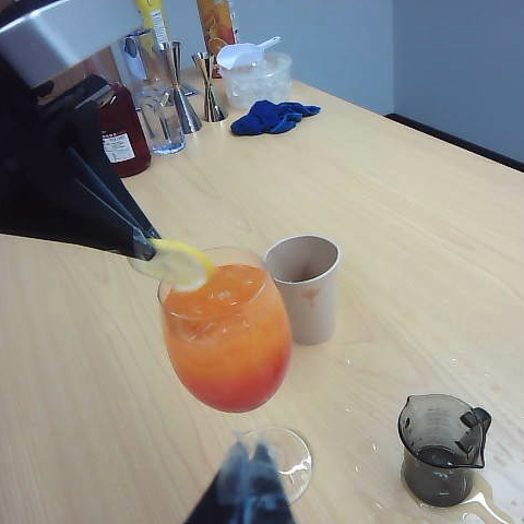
How far forward of the tool tip is the lemon slice, along the tool axis?
A. 5 inches
B. 11 inches
C. 7 inches
D. 3 inches
-> C.
Along the approach axis only, how far from the fingertips to the goblet?
A. 6 inches
B. 10 inches
-> A.
Determine how far the end effector tips are from the beige paper cup.
A. 23 inches
B. 14 inches
-> B.
Which way should the end effector shift to line up with the lemon slice, left or right?
A. right
B. left
-> B.
